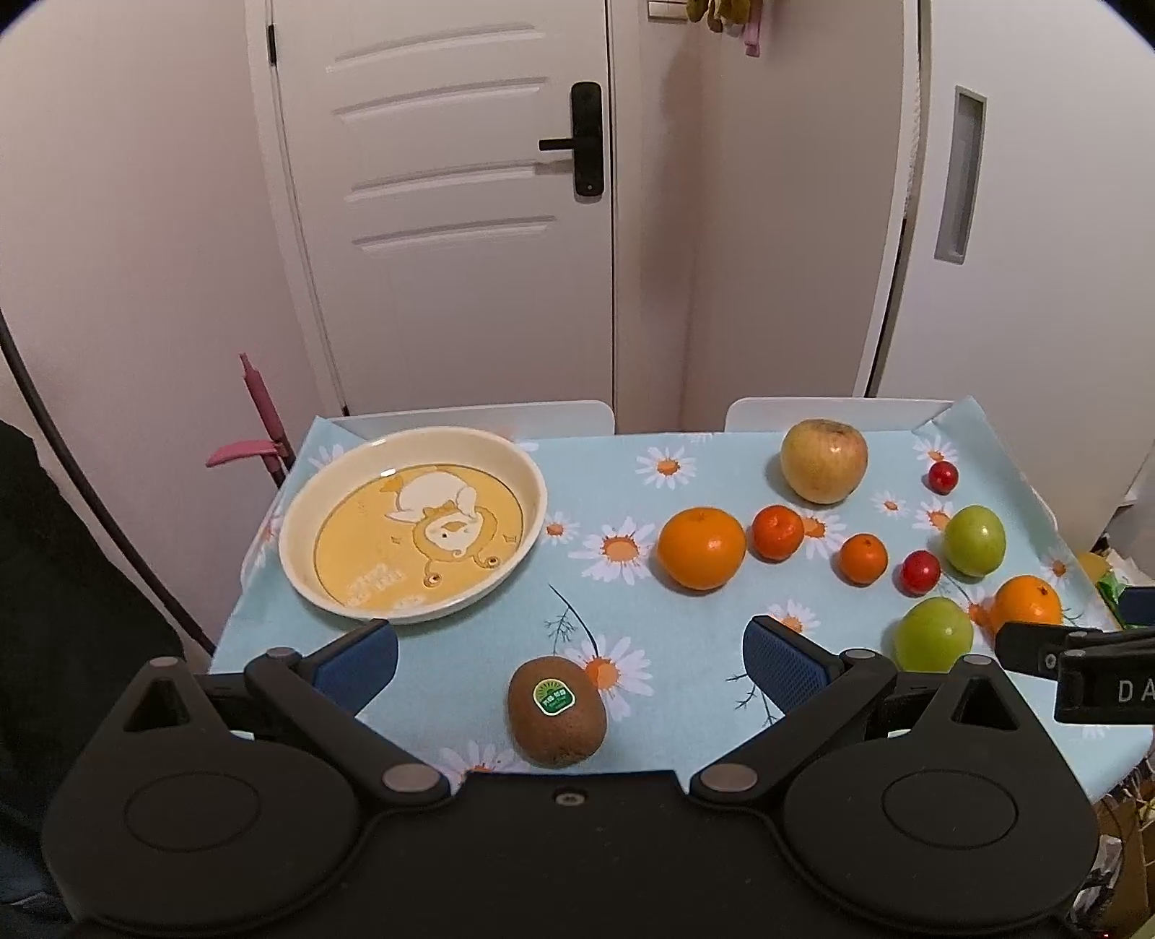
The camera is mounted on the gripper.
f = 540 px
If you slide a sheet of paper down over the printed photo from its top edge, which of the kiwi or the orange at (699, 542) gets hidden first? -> The orange
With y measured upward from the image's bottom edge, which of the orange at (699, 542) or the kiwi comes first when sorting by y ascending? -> The kiwi
